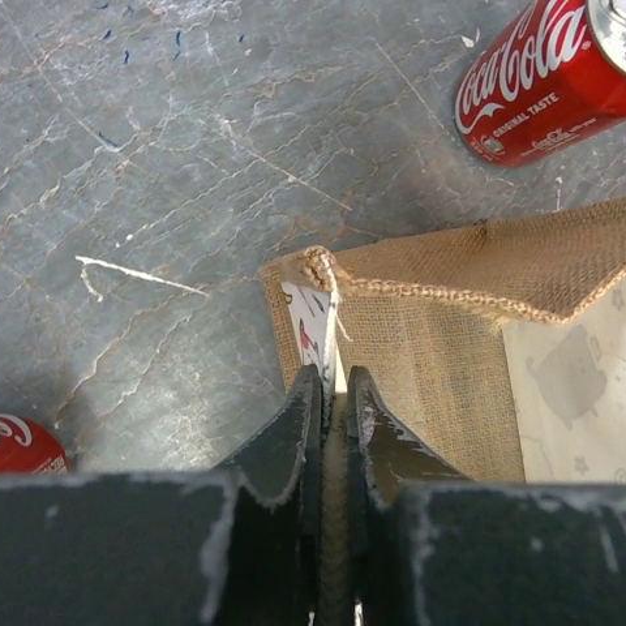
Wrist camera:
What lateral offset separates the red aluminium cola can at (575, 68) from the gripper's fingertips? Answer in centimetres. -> Roughly 8.8cm right for the red aluminium cola can at (575, 68).
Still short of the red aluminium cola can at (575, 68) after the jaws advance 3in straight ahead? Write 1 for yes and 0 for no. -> 1
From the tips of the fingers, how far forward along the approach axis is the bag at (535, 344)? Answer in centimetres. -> 7.5cm in the pointing direction.
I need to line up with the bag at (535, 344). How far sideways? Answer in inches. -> Probably 4.0in right.
